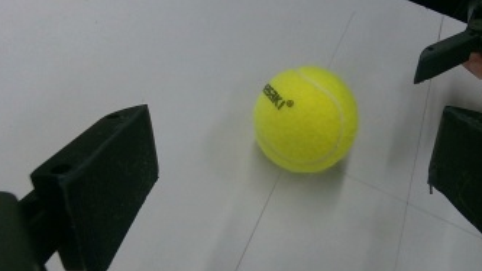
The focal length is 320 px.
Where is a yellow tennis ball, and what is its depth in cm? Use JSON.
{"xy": [306, 116], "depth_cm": 17.1}
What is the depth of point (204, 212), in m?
0.20
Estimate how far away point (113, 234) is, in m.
0.07
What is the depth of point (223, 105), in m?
0.24
